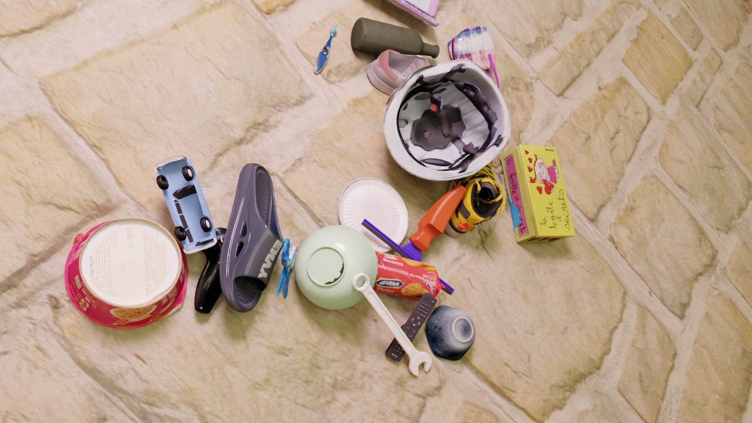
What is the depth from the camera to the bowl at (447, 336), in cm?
105.4
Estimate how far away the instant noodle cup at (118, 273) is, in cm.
81.3
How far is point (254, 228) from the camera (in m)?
0.860
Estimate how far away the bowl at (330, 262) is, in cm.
92.4
